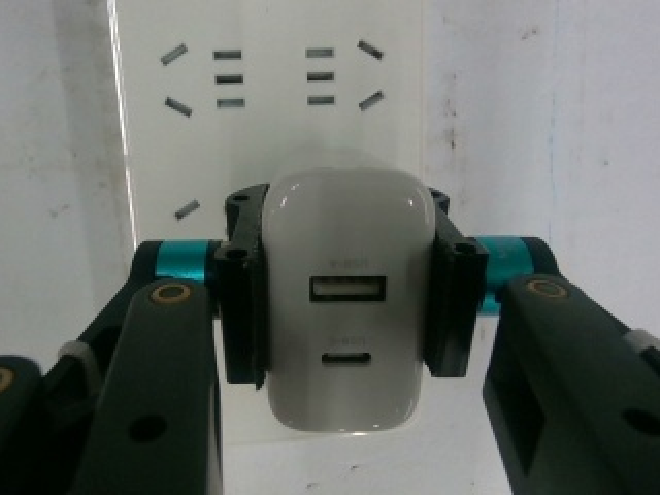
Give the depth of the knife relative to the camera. This photo doesn't show any knife.
depth from camera for the spot at pixel (295, 244) The spot at pixel (295, 244) sits about 88 mm away.
What is the true 3D distance from the spot at pixel (168, 67) to the spot at pixel (265, 174)? Looks like 39 mm.
